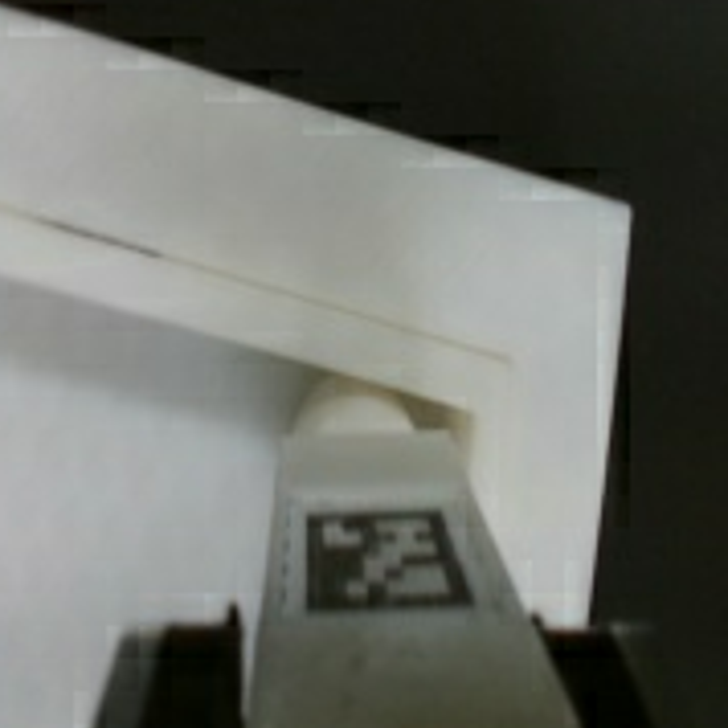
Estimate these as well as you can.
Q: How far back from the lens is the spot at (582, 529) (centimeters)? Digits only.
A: 12.9
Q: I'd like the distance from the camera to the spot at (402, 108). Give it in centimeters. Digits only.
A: 14.7
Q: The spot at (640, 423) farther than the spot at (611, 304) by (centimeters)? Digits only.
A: 3.2
